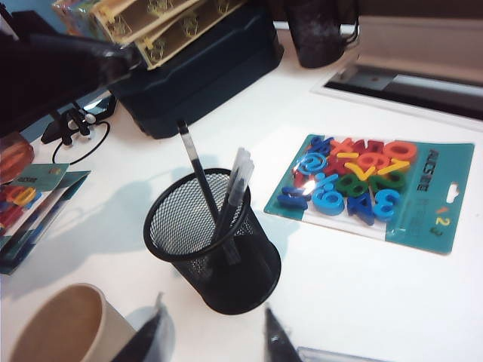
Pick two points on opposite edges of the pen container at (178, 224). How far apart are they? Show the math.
Actual size ≈ 12.8 cm
Opposite edges: (166, 190), (273, 289)
Size in the image = √((273 - 166)² + (289 - 190)²) = 146 px
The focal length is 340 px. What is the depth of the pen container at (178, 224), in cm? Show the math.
Depth = focal length × actual size / size in the image = 340 × 12.8 / 146 = 29.8 cm
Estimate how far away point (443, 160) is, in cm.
33.8
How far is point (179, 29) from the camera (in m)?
0.54
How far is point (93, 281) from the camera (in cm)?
39.3
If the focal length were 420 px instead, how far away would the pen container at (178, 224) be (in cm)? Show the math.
Depth = focal length × actual size / size in the image = 420 × 12.8 / 146 = 36.8 cm
